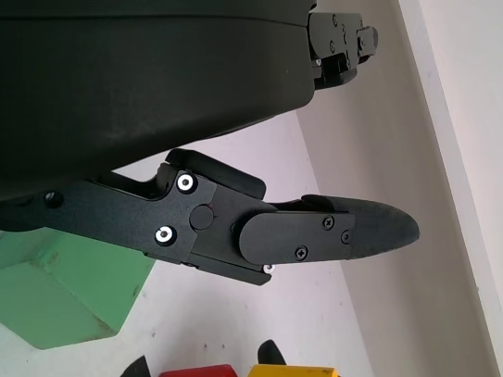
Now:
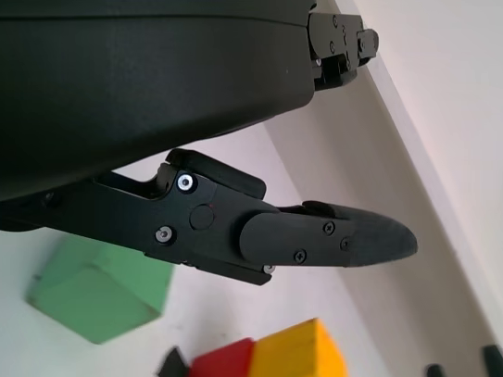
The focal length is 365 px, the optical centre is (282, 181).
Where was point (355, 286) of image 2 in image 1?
[359, 305]
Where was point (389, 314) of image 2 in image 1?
[390, 341]
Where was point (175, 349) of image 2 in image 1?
[138, 363]
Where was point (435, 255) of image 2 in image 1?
[453, 290]
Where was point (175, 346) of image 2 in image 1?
[140, 359]
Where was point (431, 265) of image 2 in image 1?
[445, 300]
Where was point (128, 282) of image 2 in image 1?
[79, 290]
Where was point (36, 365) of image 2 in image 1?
out of view
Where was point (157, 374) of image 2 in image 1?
out of view
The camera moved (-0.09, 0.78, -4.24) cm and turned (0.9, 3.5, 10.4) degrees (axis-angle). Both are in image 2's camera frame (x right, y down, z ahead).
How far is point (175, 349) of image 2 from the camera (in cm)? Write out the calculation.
Same point in image 1: (138, 363)
Lens distortion: small
Without the rotation = (138, 363) rotated by (-0.9, -3.5, -10.4) degrees = (148, 401)
Shift in y = 401 - 349 = 52 px
Pixels from centre = 401 - 181 = 220 px
Depth = (focal length · move down - pixels from centre · move ahead) / shift = (365 · 0.78 - 220 · (-4.24)) / 52 = (284.7 - (-932.8)) / 52 = 1217.5 / 52 = 23.4 cm
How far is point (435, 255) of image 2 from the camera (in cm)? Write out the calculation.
Same point in image 1: (453, 290)
Lens distortion: small
Without the rotation = (453, 290) rotated by (-0.9, -3.5, -10.4) degrees = (444, 263)
Shift in x = 444 - 435 = 9 px, too small to triangulate
Depth by eye ≈ 71.0 cm
